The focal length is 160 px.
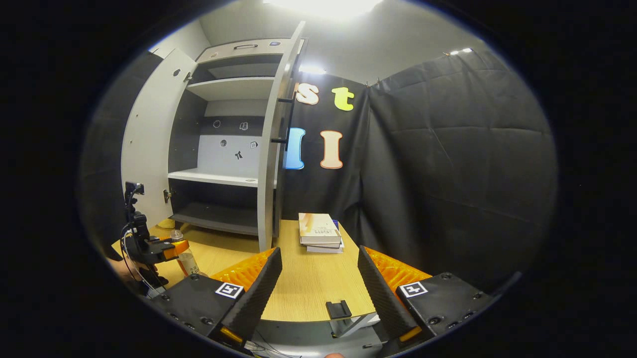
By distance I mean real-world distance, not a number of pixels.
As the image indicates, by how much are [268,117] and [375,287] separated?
0.323 metres

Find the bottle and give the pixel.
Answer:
[185,255]

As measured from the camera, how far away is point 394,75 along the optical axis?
890 millimetres

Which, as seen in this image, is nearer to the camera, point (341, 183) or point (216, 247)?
point (216, 247)

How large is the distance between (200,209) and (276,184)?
461 millimetres

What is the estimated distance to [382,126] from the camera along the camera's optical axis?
1.079m

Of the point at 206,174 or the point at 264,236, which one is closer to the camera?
the point at 264,236

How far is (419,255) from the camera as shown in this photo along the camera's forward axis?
2.235 feet

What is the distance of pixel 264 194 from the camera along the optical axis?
0.979 ft

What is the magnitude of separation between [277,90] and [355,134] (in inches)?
43.57

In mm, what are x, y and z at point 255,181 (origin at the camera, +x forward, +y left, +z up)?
(547, 230, 4)

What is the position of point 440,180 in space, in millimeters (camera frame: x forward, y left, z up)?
(636, -620, 11)

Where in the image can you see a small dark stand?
(343,313)

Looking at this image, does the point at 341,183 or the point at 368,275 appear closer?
the point at 368,275

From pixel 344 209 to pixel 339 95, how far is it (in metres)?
1.119

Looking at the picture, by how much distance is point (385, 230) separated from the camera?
0.978 meters

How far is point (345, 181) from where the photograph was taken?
125.6cm

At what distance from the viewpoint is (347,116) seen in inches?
47.99

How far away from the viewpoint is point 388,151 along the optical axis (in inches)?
40.13
